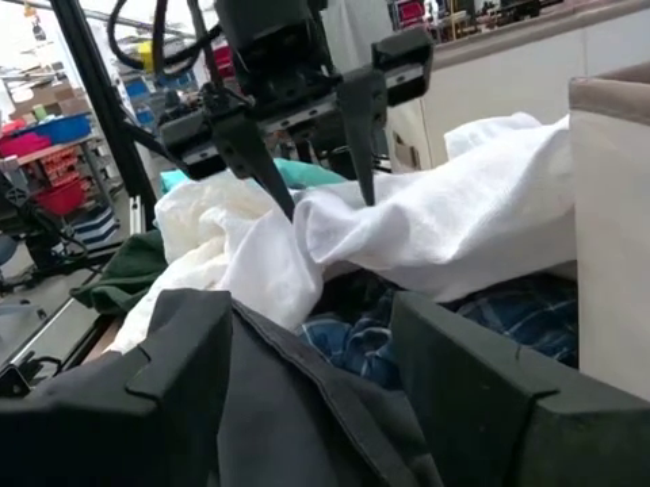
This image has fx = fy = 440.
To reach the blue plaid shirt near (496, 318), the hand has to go right.
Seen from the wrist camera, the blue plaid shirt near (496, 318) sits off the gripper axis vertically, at 2.5 inches down.
